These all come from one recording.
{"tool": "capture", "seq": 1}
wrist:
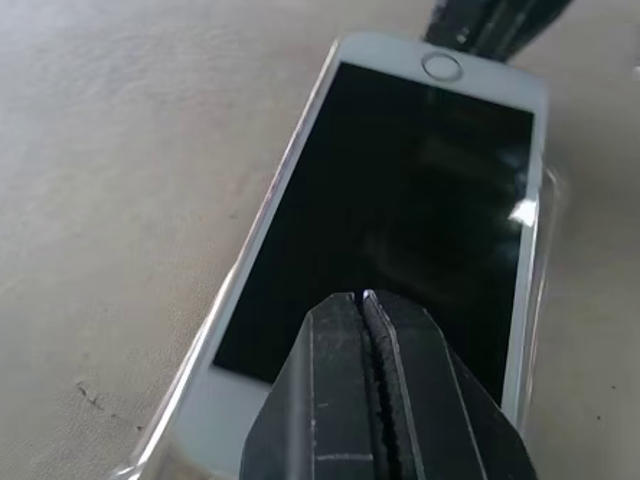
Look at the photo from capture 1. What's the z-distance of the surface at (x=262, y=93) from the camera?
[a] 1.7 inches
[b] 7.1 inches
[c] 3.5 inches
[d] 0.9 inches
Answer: b
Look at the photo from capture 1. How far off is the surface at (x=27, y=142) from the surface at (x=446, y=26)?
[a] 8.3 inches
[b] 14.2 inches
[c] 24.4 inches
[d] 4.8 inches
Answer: d
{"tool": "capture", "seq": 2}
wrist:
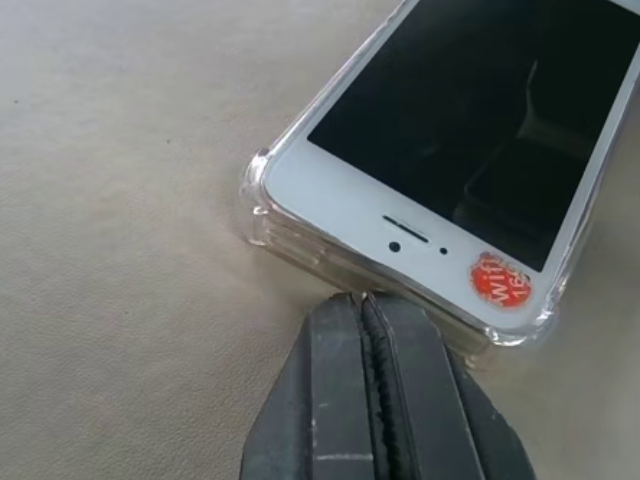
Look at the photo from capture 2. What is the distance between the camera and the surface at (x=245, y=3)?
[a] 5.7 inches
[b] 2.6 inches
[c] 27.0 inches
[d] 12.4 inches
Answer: a
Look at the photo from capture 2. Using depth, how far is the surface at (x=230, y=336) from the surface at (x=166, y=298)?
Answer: 0.5 inches
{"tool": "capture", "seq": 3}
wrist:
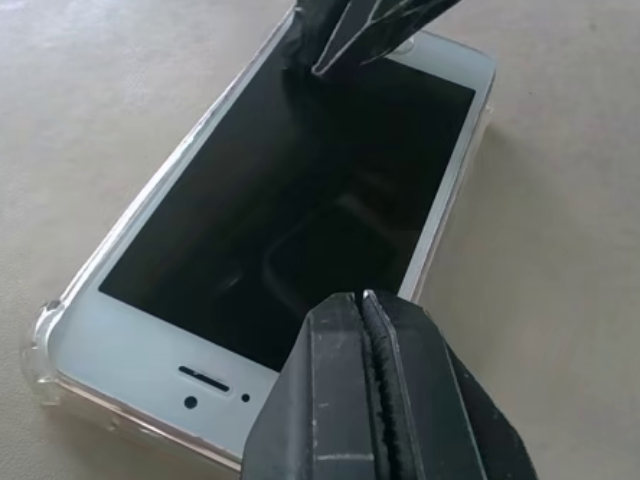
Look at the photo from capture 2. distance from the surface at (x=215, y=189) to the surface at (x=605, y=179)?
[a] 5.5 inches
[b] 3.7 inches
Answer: b
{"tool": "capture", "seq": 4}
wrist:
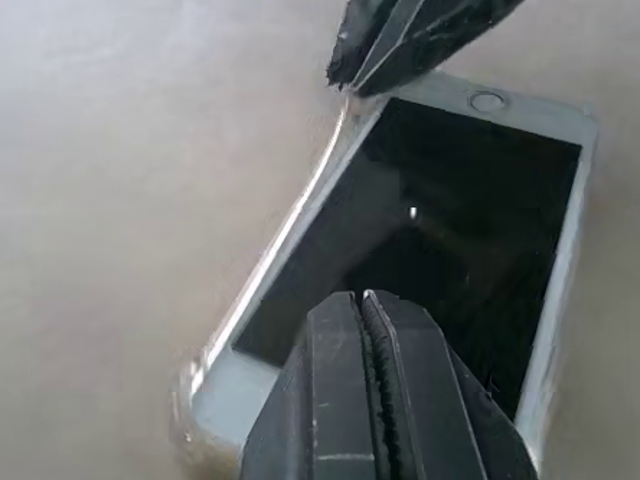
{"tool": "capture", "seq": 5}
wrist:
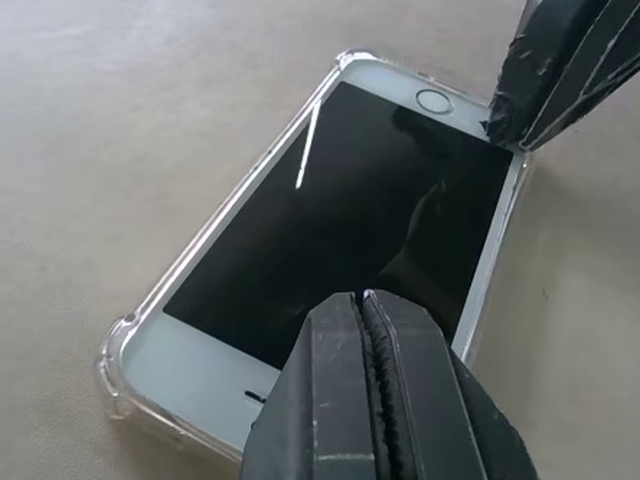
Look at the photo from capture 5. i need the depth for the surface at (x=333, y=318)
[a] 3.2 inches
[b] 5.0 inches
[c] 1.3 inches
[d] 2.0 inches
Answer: a
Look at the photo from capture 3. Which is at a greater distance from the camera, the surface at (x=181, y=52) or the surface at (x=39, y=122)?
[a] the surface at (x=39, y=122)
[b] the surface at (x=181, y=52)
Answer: b
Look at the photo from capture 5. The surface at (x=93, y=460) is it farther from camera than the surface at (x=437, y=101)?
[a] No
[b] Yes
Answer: a
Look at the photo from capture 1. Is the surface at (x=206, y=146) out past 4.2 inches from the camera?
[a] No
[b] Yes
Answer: b
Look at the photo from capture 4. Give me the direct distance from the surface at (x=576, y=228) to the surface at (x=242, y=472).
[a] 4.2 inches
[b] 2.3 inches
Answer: a
